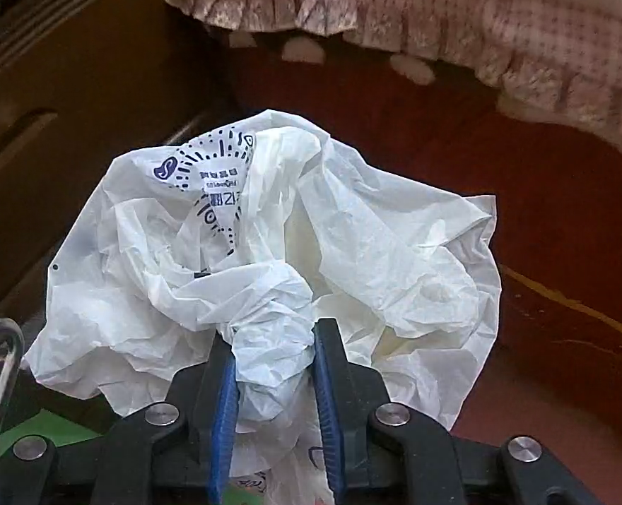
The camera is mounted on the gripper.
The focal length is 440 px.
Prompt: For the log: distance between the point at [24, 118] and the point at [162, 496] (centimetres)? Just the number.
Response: 26.6

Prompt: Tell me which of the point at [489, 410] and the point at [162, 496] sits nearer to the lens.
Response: point at [162, 496]

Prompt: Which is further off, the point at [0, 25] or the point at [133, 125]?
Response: point at [133, 125]

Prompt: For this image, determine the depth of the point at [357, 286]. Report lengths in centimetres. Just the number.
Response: 13.1

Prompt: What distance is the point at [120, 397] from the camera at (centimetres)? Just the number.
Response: 12.4

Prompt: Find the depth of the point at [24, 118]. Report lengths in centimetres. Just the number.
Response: 22.8

